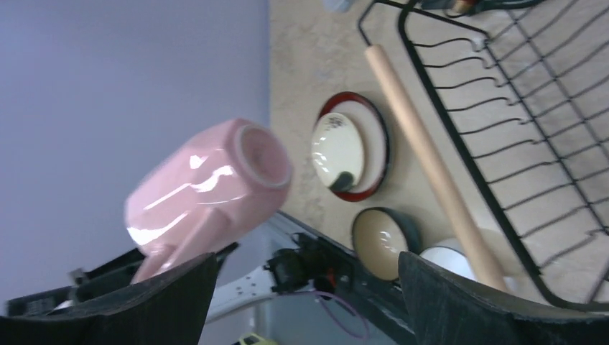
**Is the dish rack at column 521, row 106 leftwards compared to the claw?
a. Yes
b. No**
b

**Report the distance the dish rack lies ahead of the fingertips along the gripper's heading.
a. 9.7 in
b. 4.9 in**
a

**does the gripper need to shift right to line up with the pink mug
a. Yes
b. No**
b

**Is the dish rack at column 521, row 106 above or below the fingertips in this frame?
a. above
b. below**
a

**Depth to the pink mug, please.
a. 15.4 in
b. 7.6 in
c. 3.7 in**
b

